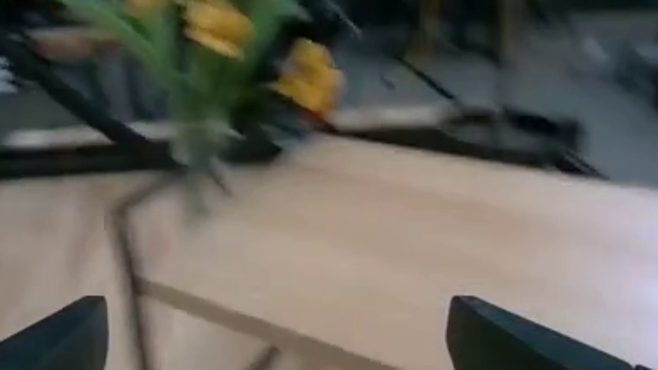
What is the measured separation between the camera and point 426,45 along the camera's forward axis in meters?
4.183

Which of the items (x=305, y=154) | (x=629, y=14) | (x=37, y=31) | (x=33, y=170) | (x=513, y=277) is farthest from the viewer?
(x=629, y=14)

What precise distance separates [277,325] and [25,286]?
1.159 ft

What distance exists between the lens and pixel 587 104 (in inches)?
145.44

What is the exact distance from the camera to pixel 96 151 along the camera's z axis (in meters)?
0.703

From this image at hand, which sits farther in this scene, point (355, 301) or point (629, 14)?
point (629, 14)

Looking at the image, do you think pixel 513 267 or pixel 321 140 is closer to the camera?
pixel 513 267

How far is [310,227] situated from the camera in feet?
0.940

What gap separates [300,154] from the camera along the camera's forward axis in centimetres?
36.8

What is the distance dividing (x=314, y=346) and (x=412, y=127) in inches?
24.37

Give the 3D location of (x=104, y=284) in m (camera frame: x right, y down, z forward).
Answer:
(-0.198, 0.088, 0.473)

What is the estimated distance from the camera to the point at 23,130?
30.23 inches

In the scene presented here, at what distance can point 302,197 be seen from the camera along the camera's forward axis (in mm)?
314

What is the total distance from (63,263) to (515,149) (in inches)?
16.82

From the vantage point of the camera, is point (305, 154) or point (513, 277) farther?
point (305, 154)

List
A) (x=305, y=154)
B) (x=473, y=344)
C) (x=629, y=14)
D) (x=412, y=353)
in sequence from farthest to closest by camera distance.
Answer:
(x=629, y=14) > (x=305, y=154) > (x=412, y=353) > (x=473, y=344)

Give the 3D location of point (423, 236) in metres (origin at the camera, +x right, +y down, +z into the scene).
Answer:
(0.045, 0.025, 0.284)

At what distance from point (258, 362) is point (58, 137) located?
528mm

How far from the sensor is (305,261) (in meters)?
0.258

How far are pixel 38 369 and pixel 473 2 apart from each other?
4129mm

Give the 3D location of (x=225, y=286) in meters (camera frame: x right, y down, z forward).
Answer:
(-0.045, 0.044, 0.239)

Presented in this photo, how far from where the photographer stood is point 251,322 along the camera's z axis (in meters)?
0.222

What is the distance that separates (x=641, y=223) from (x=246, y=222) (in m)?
0.194
